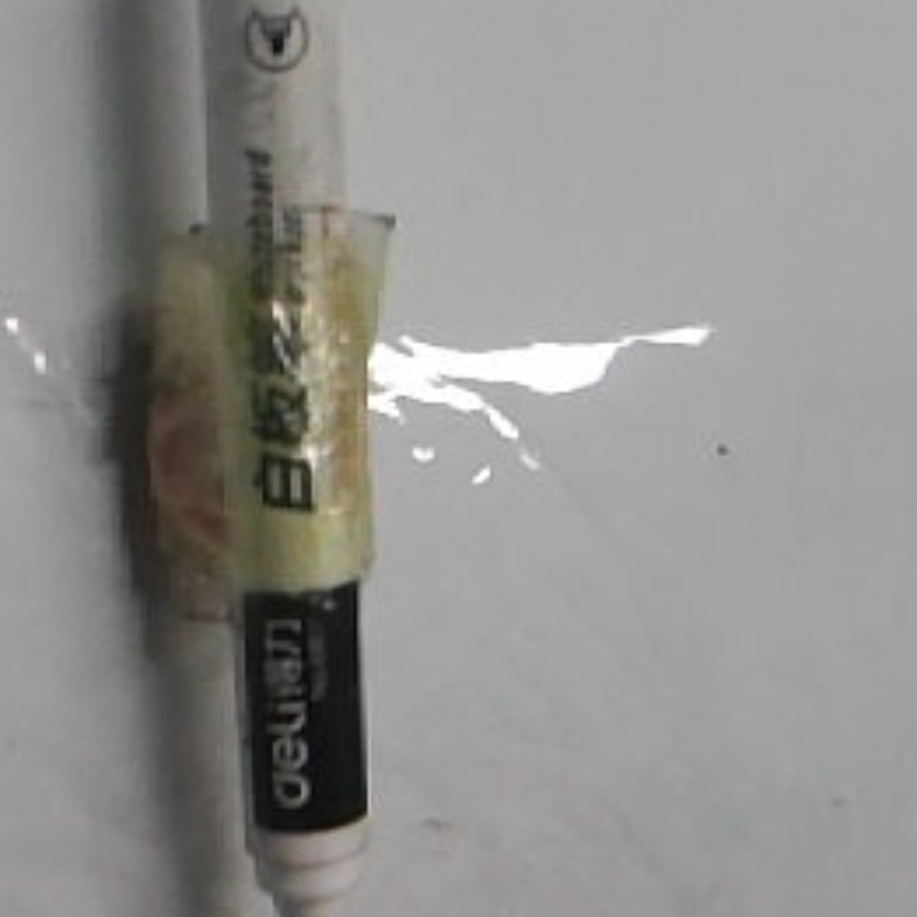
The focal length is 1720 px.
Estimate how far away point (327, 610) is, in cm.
18.7
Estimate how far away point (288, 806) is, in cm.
19.1
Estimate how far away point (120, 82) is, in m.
0.20
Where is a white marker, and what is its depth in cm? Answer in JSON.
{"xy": [299, 488], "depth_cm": 18.4}
